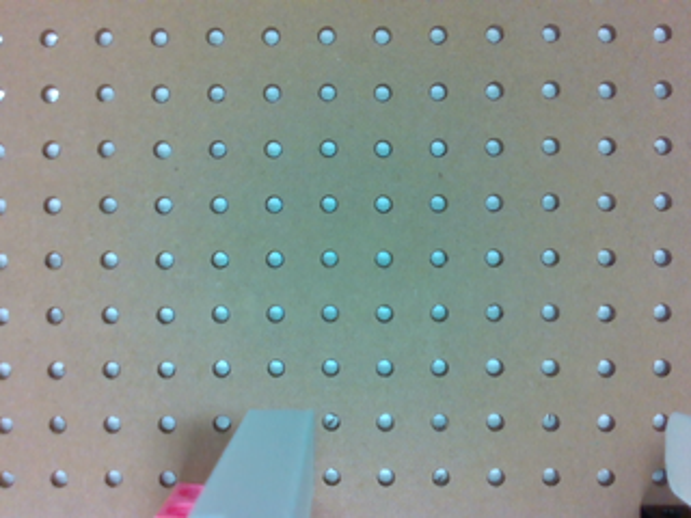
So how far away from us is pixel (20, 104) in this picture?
Its depth is about 30.3 cm.
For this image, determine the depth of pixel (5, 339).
Approximately 30.7 cm.
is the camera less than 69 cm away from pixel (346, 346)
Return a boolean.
True
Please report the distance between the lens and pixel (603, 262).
Around 30.2 cm.
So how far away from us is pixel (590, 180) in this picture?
Close to 30.2 cm.
